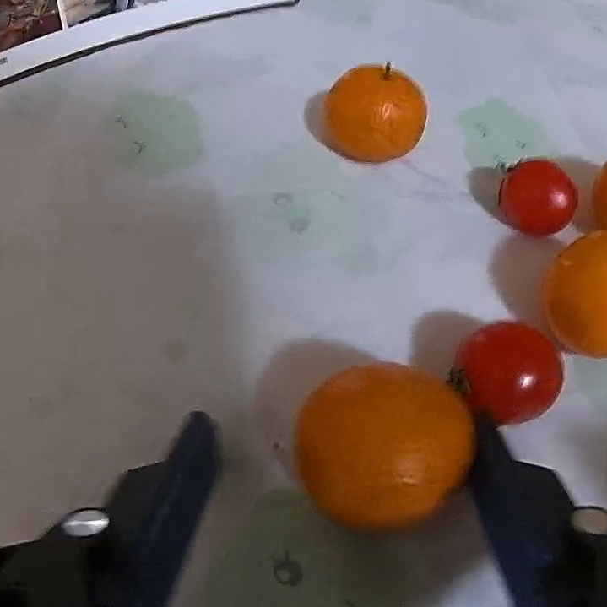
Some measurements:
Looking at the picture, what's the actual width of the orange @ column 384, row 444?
36 mm wide.

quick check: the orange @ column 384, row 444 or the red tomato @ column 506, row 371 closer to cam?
It looks like the orange is nearer.

